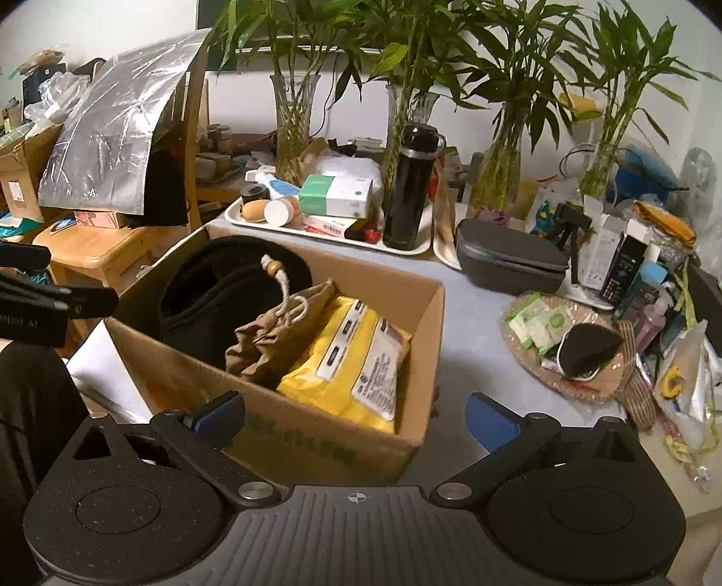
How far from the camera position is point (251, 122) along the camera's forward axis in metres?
1.185

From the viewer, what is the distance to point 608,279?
548 mm

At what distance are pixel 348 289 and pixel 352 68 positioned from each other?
0.580m

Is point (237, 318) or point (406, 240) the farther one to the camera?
point (406, 240)

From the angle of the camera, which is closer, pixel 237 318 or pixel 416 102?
pixel 237 318

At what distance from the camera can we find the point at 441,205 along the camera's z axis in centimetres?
62.9

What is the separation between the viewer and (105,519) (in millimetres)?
38

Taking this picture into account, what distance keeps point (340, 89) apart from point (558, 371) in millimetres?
700

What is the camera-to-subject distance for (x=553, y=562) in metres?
0.034

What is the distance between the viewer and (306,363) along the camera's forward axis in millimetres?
227

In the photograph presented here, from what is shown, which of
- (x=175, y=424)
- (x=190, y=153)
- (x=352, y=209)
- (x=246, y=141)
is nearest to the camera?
(x=175, y=424)

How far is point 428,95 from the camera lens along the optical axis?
1.796 ft

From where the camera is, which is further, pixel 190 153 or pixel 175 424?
pixel 190 153

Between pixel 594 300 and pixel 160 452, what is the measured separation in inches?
29.37

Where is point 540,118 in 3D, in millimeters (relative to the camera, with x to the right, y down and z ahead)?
(434, -462, 617)

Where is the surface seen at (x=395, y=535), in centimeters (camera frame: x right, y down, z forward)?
(0.6, 3.5, 4.5)

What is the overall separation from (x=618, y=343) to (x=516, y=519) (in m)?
0.526

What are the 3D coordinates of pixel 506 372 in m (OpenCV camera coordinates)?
(0.209, 0.082, 0.440)

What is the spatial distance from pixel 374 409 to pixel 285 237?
47.8cm

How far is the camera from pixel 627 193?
806 millimetres

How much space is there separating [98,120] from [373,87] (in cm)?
91.2

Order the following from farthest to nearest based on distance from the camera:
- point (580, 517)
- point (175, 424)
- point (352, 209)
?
point (352, 209) > point (175, 424) > point (580, 517)

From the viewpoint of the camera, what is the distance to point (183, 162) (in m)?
0.785
